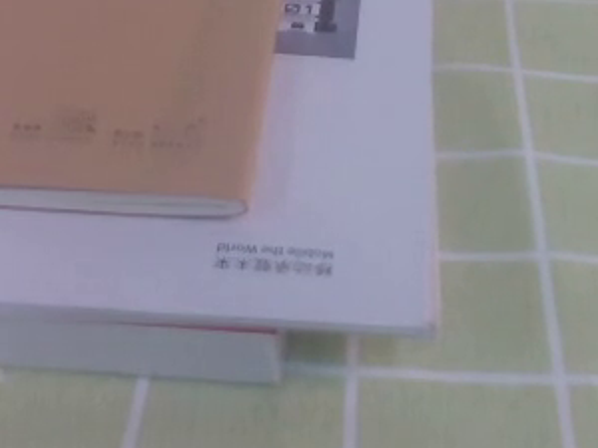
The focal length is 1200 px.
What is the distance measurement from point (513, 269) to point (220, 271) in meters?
0.08

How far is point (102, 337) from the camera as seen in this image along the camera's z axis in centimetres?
26.4

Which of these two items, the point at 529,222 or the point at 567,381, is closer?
the point at 567,381

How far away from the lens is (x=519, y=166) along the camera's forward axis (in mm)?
326

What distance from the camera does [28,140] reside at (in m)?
0.29

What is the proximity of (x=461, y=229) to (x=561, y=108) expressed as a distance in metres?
0.06

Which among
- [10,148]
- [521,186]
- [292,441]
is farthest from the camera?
[521,186]

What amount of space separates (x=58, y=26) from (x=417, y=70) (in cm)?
9.6

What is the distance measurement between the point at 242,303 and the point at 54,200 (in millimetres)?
52

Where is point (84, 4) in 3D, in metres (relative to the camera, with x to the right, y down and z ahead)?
(-0.058, -0.060, 0.328)

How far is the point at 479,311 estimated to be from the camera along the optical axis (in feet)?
0.94

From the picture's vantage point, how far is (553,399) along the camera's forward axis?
26.8 centimetres

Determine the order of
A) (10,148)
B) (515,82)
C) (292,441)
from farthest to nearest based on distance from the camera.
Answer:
1. (515,82)
2. (10,148)
3. (292,441)

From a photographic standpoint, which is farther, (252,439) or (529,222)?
(529,222)

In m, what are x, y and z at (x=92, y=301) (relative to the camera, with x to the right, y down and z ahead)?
(-0.044, 0.017, 0.259)

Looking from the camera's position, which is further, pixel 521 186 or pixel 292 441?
pixel 521 186

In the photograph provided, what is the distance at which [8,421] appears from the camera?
0.26 m

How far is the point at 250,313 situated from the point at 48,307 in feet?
0.14

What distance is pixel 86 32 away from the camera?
0.32 metres

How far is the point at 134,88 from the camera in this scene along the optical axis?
303 mm

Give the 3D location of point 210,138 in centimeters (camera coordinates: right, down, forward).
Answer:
(-2.1, -2.1, 29.1)

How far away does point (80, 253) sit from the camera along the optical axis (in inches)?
10.61

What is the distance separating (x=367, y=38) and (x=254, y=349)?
0.358ft
